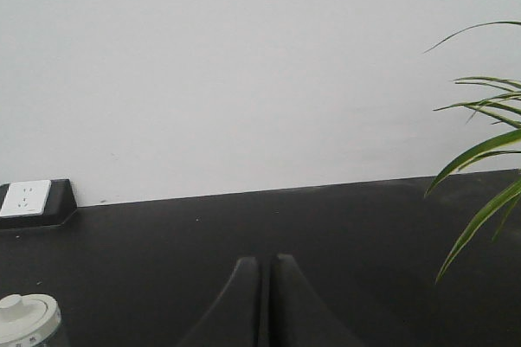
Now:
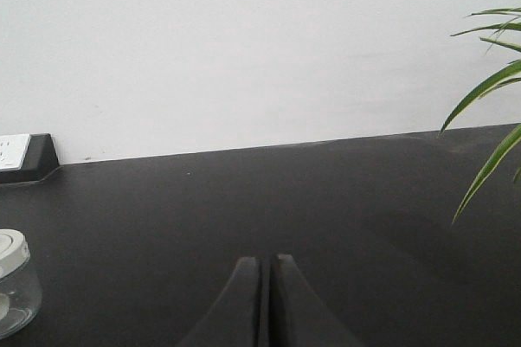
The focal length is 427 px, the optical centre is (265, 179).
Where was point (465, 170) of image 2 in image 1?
[452, 223]
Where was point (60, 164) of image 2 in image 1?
[77, 207]
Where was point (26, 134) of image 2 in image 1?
[47, 180]
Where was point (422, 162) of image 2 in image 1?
[413, 212]
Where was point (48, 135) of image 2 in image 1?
[67, 180]
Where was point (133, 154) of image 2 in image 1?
[145, 197]
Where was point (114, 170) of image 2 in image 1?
[128, 215]
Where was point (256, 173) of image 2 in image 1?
[259, 221]
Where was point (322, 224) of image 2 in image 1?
[318, 280]
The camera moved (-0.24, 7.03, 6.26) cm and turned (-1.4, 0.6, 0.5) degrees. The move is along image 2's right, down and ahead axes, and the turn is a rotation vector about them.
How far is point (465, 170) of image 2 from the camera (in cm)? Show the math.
Match in image 1: (452, 223)
Lens distortion: small
With the camera's turn undone = (452, 223) rotated by (1.4, -0.6, -0.5) degrees = (447, 211)
Parallax in y = 211 - 170 = 41 px
Pixels from centre = 211 - 179 = 32 px
Depth = (focal length * move down - pixels from centre * move ahead) / parallax = (427 * 7.03 - 32 * 6.26) / 41 = (3001.81 - 200.32) / 41 = 2801.49 / 41 = 68.3 cm
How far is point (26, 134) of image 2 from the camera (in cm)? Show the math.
Match in image 1: (47, 180)
Lens distortion: small
With the camera's turn undone = (47, 180) rotated by (1.4, -0.6, -0.5) degrees = (41, 171)
Parallax in y = 171 - 134 = 37 px
Pixels from centre = 171 - 179 = -8 px
Depth = (focal length * move down - pixels from centre * move ahead) / parallax = (427 * 7.03 - (-8) * 6.26) / 37 = (3001.81 - (-50.08)) / 37 = 3051.89 / 37 = 82.5 cm
